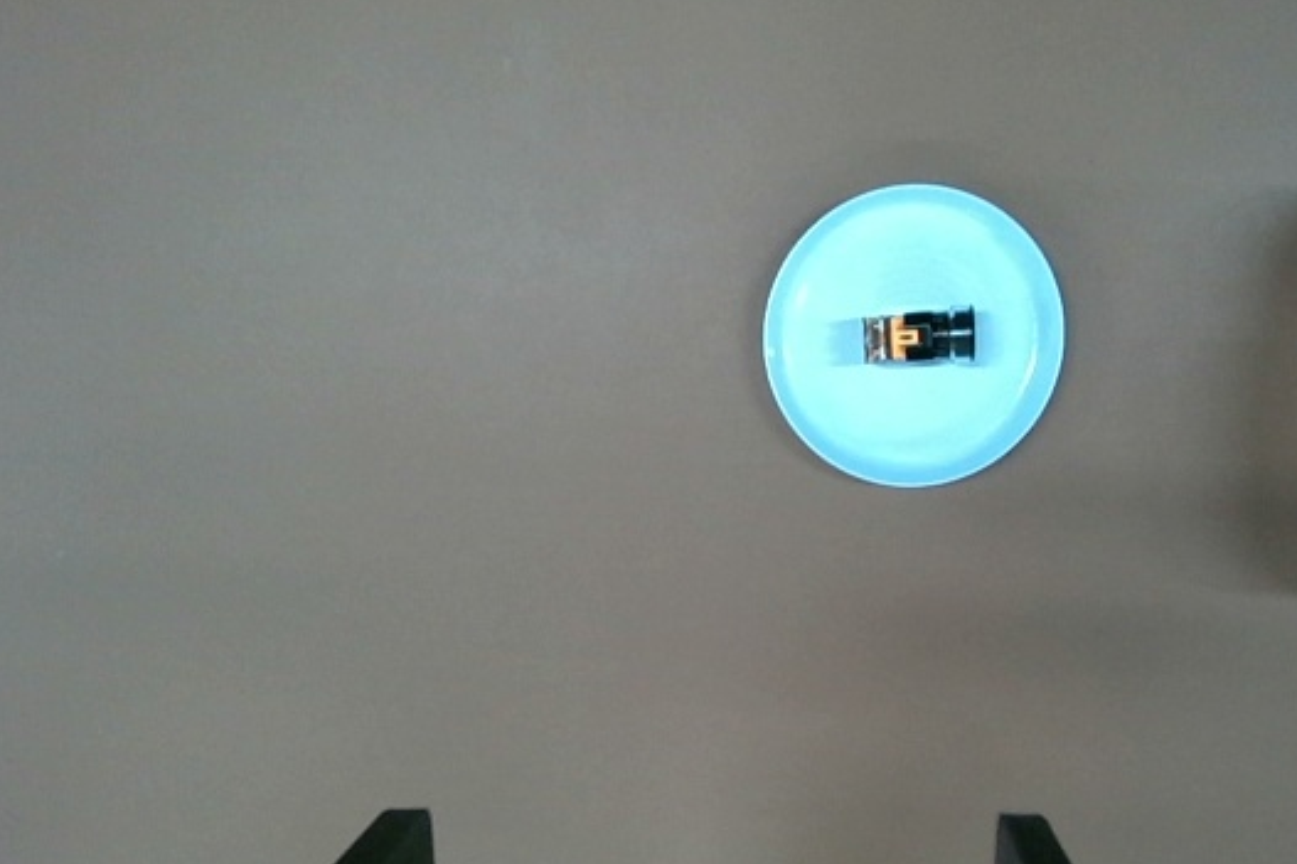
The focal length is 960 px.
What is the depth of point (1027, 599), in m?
0.634
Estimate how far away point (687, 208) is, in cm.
60.4
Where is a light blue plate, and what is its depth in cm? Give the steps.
Location: (911, 247)
Edge pixels: (913, 185), (913, 486)
Apparent size = 486 - 185 = 301 px
Actual size ≈ 18.5 cm
Depth = focal length × actual size / apparent size = 960 × 18.5 / 301 = 59.0 cm
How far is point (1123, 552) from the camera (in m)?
0.625
